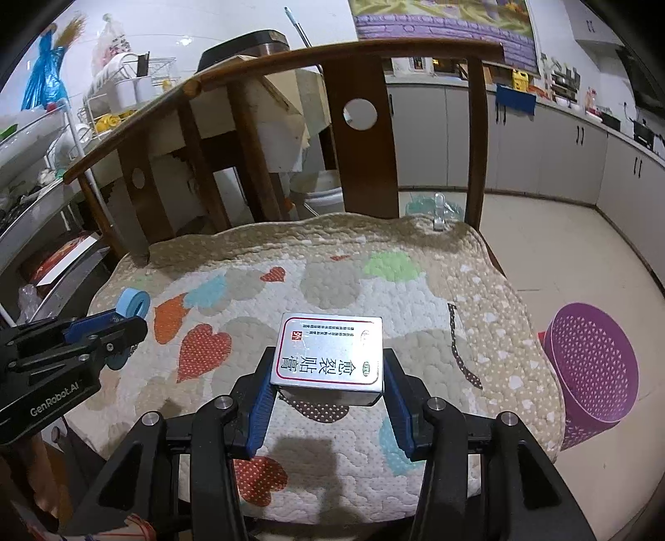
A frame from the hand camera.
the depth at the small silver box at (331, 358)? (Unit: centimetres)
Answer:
It's 9.8 centimetres away.
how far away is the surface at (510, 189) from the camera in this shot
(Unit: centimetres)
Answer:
Approximately 133.9 centimetres.
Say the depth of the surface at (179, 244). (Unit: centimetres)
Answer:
About 46.7 centimetres.
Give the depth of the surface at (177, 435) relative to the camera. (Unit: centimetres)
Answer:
Maybe 6.0 centimetres.
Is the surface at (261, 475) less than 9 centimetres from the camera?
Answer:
No.
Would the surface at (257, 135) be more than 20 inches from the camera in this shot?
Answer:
No.
